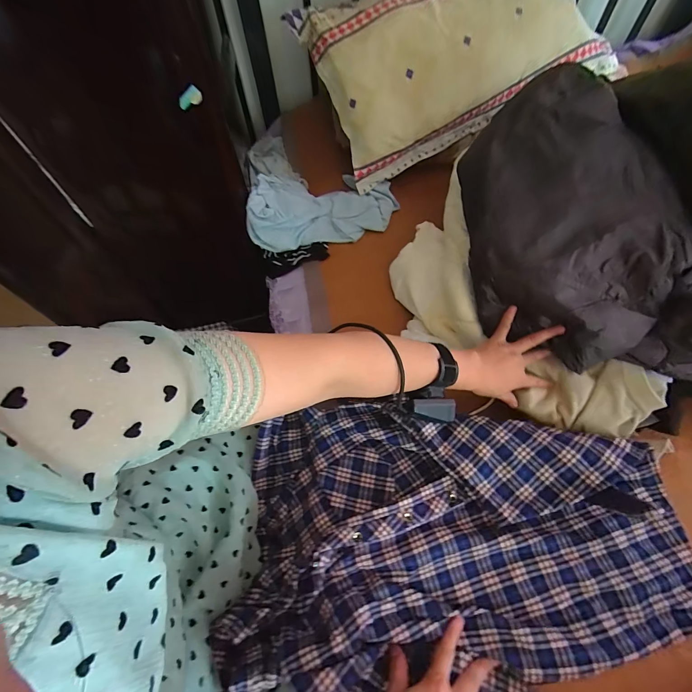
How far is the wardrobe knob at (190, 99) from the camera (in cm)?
54.3
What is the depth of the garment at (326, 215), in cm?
80.2
